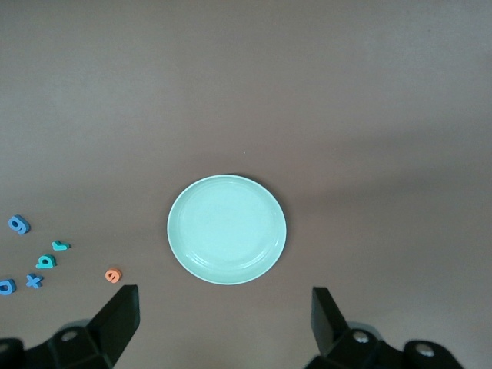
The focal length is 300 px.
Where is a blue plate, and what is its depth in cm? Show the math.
Position in the image: (227, 228)
Endpoints: (167, 229), (285, 229)
Apparent span = 285 − 167 = 118 px
Real span ≈ 19.6 cm
Distance from the camera = focal length × real span / apparent span = 300 × 19.6 / 118 = 49.8 cm
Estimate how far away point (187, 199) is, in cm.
49.7
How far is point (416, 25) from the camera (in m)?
0.43
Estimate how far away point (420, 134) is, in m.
0.47
